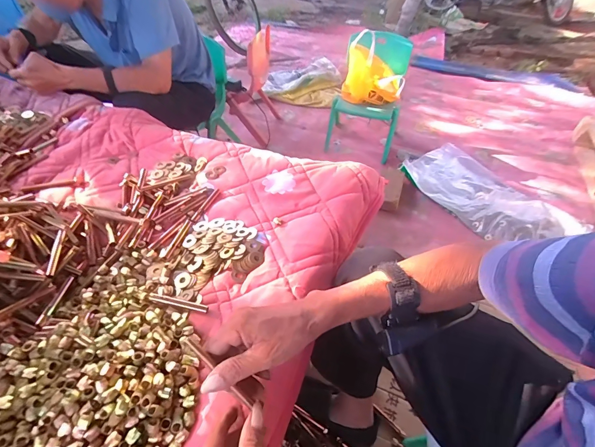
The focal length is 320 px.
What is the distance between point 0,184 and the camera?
0.616 m

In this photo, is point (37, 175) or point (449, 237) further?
point (449, 237)

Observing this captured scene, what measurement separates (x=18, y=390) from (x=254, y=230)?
347 millimetres

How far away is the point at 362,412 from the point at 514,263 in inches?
20.61

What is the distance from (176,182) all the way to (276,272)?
29.7 cm

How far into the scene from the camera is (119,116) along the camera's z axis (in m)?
0.769

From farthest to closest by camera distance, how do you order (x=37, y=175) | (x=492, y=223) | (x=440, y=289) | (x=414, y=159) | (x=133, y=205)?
(x=414, y=159) > (x=492, y=223) > (x=37, y=175) > (x=133, y=205) > (x=440, y=289)

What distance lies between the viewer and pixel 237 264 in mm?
500

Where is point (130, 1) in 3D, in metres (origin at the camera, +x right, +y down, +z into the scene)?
(-0.476, -0.629, 0.898)

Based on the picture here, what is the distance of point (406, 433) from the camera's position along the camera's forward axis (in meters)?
0.767

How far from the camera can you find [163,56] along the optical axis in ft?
3.061

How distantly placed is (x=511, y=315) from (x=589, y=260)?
110 millimetres

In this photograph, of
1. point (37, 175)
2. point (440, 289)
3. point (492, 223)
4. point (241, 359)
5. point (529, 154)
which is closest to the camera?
point (241, 359)

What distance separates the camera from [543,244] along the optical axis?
1.061 ft

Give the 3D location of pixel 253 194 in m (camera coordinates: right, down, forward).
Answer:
(-0.085, -0.055, 0.603)

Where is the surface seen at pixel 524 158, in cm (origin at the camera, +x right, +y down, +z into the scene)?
(130.1, -37.4, 183.9)

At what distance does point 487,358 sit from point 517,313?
0.416 feet

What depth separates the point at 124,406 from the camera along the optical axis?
0.335 meters

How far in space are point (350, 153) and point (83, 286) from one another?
1.472m

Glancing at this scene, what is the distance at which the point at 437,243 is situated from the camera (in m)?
1.277

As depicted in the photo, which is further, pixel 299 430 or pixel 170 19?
pixel 170 19

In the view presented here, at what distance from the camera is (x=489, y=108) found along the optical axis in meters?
2.323

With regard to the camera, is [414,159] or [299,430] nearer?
[299,430]
